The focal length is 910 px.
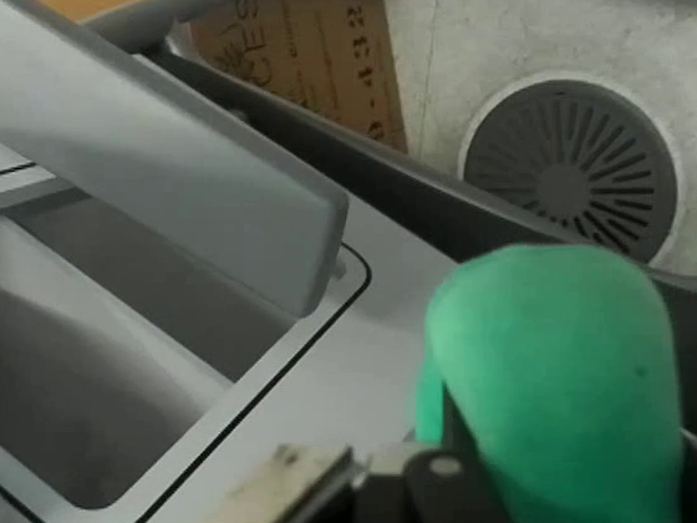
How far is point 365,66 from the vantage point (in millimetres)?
960

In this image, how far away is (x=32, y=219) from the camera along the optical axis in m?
0.409

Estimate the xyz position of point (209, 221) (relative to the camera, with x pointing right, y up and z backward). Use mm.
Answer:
(-50, 14, -335)

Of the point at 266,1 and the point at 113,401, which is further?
the point at 266,1

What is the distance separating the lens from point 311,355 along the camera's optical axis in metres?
0.368

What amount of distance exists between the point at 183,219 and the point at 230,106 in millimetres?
265

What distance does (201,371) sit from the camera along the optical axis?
359mm

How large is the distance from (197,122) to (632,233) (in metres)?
0.689

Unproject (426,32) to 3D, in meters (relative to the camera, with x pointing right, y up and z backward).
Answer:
(0.084, 0.244, -0.998)

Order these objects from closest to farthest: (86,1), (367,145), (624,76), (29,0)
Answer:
(29,0)
(367,145)
(86,1)
(624,76)

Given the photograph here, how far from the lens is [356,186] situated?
540 millimetres

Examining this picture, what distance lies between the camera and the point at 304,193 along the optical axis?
311 millimetres

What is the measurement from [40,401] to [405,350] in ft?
0.556

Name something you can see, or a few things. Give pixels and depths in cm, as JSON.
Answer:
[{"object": "green ball", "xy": [564, 345], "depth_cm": 14.0}]

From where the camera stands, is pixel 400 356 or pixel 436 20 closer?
pixel 400 356

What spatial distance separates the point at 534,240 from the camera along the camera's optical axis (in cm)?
48.2

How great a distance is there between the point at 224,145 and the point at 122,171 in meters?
0.052

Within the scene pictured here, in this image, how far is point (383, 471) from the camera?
131 mm
